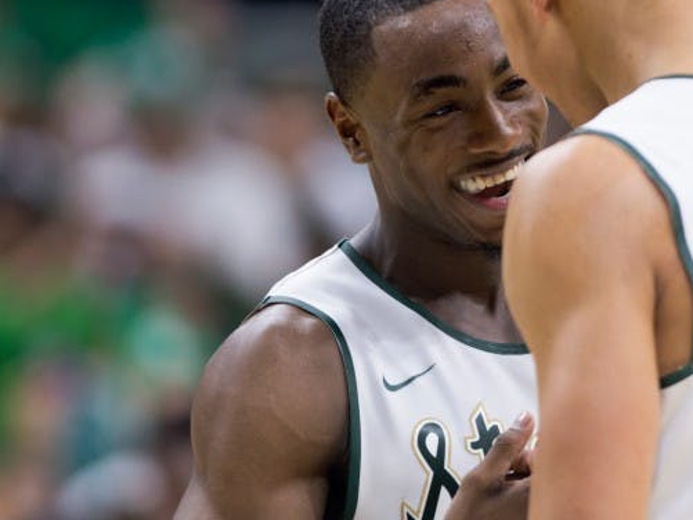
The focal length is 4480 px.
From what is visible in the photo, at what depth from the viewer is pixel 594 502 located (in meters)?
5.81

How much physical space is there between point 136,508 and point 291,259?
17.0 ft

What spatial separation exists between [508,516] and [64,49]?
18310 millimetres

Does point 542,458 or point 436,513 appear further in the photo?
point 436,513

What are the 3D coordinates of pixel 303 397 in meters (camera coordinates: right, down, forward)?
(-0.07, 0.23, 7.45)

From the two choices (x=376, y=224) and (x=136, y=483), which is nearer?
(x=376, y=224)

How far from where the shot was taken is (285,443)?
7356 millimetres

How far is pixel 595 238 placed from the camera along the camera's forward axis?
5.91 m

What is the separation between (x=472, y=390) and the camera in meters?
7.75

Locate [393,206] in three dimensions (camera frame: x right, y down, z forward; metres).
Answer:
(0.08, -0.10, 8.01)

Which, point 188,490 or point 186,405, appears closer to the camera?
point 188,490

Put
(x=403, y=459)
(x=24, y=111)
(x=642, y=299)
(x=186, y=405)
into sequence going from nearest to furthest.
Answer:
1. (x=642, y=299)
2. (x=403, y=459)
3. (x=186, y=405)
4. (x=24, y=111)

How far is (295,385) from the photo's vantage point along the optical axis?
24.5ft

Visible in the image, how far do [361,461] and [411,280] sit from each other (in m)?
0.62

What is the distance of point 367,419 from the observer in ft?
24.7

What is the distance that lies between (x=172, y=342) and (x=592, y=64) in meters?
13.6

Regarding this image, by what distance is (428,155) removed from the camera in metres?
7.75

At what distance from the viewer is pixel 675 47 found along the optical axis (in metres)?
6.43

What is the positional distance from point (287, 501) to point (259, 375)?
0.24 m

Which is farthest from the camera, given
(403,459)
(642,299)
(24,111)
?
(24,111)

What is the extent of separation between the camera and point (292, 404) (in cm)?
741

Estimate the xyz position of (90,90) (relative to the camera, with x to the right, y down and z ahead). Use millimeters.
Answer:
(-1327, -879, 23236)

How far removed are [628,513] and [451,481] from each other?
1.71 m
